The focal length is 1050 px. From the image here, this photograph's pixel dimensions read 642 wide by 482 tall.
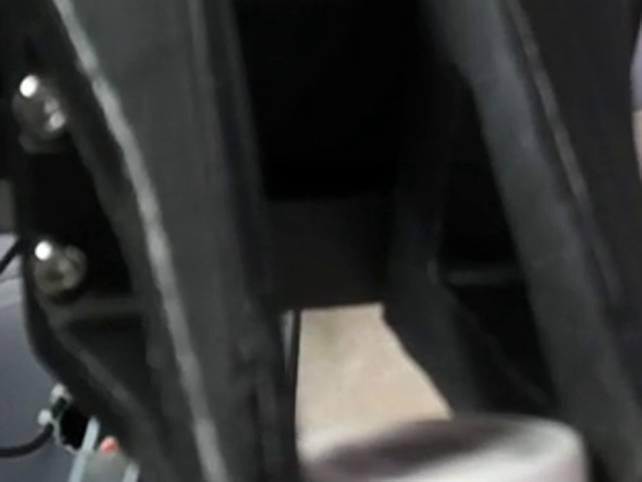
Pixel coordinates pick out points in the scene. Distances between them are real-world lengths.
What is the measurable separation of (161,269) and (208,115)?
0.54 inches

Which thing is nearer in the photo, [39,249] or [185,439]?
[185,439]

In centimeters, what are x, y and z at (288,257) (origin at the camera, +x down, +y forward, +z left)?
(0.2, 14.2, 0.4)

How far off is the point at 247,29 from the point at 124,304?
3.6cm

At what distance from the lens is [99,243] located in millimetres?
120

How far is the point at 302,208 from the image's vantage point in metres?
0.137

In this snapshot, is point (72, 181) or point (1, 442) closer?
point (72, 181)

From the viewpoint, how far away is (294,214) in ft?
0.452

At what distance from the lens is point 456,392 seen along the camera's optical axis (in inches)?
4.78

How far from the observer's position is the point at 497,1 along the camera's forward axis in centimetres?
9.7

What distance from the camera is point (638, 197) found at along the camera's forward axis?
0.086m

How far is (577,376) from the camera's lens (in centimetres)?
8.3

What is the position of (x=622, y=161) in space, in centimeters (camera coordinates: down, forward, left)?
(-0.7, 8.8, -2.6)

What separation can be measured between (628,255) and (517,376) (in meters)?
0.029

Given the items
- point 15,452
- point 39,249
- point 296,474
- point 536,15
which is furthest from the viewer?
point 15,452

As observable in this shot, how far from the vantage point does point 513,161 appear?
93mm

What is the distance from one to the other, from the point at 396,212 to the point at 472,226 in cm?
1.7

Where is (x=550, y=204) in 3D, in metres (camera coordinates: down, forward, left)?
(-0.003, 0.086, -0.019)

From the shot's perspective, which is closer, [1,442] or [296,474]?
[296,474]

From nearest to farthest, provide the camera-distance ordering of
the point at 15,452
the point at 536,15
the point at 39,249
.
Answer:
the point at 536,15, the point at 39,249, the point at 15,452

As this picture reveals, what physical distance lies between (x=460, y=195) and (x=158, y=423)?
4.7 cm

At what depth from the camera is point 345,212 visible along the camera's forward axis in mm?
140
